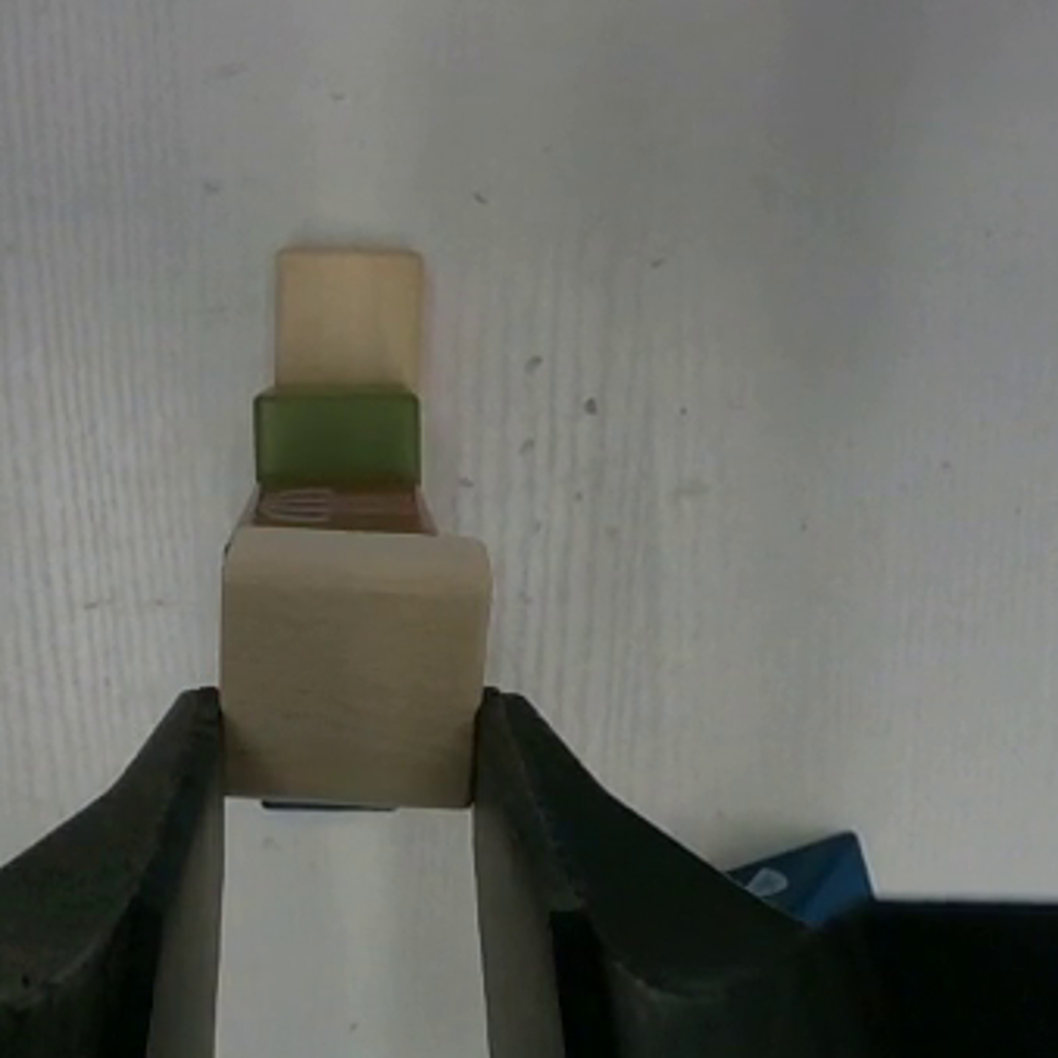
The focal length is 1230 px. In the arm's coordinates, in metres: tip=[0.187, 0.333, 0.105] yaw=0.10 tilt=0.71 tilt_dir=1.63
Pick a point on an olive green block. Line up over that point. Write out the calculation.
Olive green block: pixel (319, 435)
Spot straight below the gripper: (363, 688)
Gap right in the image: about -0.005 m
Gap up in the image: about 0.026 m
Image right, in the arm's axes = (cos(yaw), sin(yaw)) = (cos(0.10), sin(0.10)) = (0.995, 0.100)
Image up, in the arm's axes = (-sin(yaw), cos(yaw)) = (-0.100, 0.995)
Move = gap right * image right + gap up * image up = -0.005 * (0.995, 0.100) + 0.026 * (-0.100, 0.995) = (-0.008, 0.025) m
Goal = tip + move = (0.187, 0.333) + (-0.008, 0.025) = (0.179, 0.358) m
Length of the move = sqrt((-0.008)^2 + 0.025^2) = 0.026 m
Lined up to begin with (within 0.02 m)? 0.026 >= 0.02, so no
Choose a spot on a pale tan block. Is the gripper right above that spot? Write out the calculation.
Pale tan block: pixel (354, 631)
Spot straight below the gripper: (363, 688)
Gap right in the image: about -0.001 m
Gap up in the image: about 0.011 m
Image right, in the arm's axes = (cos(yaw), sin(yaw)) = (cos(0.10), sin(0.10)) = (0.995, 0.100)
Image up, in the arm's axes = (-sin(yaw), cos(yaw)) = (-0.100, 0.995)
Move = gap right * image right + gap up * image up = -0.001 * (0.995, 0.100) + 0.011 * (-0.100, 0.995) = (-0.002, 0.011) m
Goal = tip + move = (0.187, 0.333) + (-0.002, 0.011) = (0.185, 0.344) m
Length of the move = sqrt((-0.002)^2 + 0.011^2) = 0.011 m
Lined up (within 0.02 m)? 0.011 < 0.02, so yes
